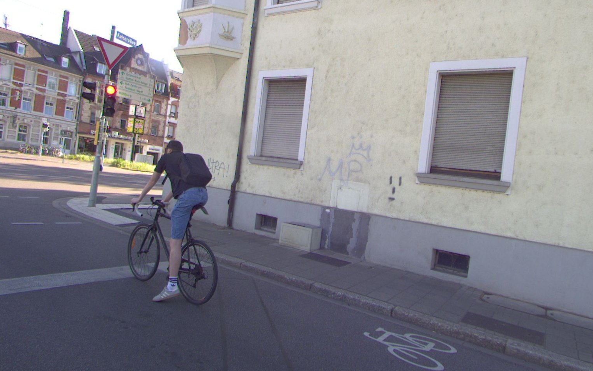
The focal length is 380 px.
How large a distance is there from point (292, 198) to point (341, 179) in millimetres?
1231

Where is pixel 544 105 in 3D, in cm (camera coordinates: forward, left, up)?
(561, -380, 118)

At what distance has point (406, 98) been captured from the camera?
6.87 metres

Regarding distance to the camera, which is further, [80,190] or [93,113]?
[93,113]

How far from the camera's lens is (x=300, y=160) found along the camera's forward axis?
8160 millimetres

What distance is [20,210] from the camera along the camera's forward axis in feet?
29.6

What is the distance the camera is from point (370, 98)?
7.29m

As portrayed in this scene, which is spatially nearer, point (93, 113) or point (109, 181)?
point (109, 181)

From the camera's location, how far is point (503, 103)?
611cm

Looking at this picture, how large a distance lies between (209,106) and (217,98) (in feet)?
1.13

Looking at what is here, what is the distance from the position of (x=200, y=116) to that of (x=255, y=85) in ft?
6.45

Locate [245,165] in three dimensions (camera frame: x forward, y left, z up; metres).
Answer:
(9.12, 1.17, 0.46)

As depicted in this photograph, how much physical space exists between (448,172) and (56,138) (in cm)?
6019

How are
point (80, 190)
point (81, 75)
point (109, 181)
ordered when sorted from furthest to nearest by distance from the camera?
point (81, 75), point (109, 181), point (80, 190)

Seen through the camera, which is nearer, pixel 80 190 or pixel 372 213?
pixel 372 213

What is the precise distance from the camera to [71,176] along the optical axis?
65.5ft

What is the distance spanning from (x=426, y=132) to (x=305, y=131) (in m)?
2.58

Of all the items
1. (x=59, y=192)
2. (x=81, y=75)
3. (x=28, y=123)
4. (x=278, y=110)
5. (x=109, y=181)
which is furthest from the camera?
(x=81, y=75)

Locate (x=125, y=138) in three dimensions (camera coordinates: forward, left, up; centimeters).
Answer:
(6060, 2587, 692)

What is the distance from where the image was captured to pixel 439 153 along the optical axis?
21.9 feet

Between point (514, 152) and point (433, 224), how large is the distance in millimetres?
1704

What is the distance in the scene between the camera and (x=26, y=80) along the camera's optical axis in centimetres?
5174

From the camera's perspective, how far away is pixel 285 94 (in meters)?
8.69
